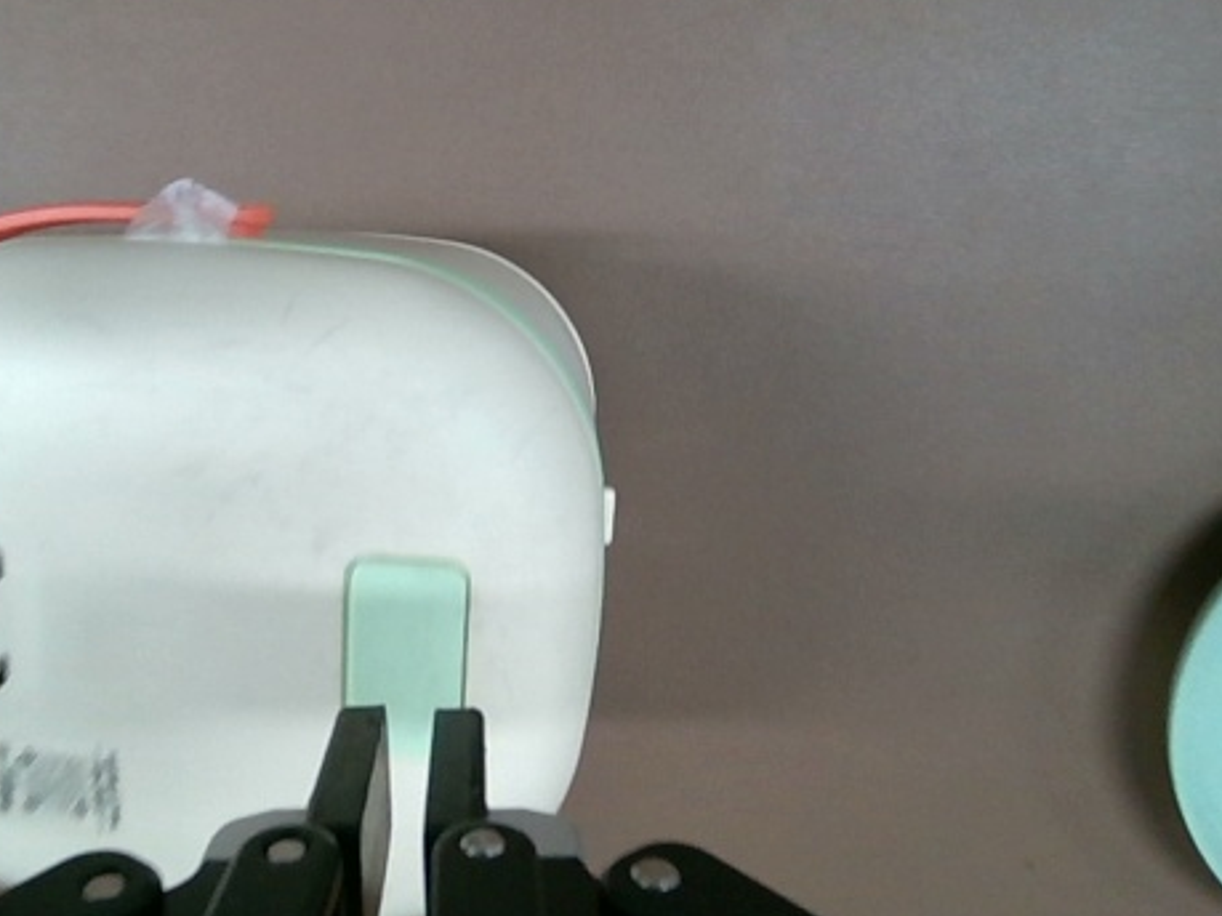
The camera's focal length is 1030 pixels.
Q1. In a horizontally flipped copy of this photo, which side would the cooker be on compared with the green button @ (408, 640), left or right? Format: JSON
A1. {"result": "right"}

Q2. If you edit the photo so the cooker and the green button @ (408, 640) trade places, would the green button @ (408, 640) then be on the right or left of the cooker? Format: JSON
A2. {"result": "left"}

